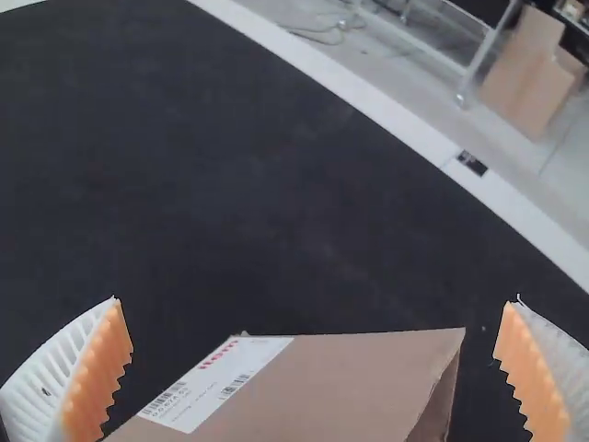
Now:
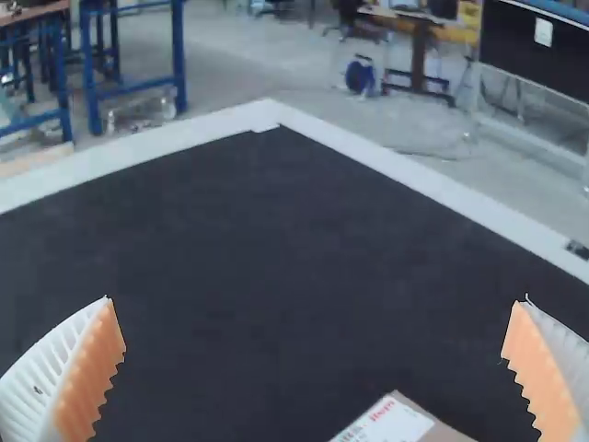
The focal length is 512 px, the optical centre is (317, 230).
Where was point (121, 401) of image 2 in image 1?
out of view
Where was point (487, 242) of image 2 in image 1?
[369, 135]
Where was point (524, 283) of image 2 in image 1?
[411, 191]
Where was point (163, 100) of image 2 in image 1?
out of view
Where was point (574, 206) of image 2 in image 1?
[446, 114]
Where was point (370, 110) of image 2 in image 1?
out of view
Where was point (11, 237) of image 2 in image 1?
out of view
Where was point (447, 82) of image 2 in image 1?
out of view
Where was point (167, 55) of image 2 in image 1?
out of view
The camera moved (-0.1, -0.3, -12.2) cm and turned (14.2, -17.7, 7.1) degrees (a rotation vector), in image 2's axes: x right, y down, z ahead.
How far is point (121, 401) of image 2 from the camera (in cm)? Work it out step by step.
Match in image 1: out of view, so can't triangulate
Depth: about 42.9 cm
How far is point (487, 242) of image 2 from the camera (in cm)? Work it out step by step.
Match in image 1: (369, 135)
Lens distortion: too large to triangulate
Depth: about 70.3 cm
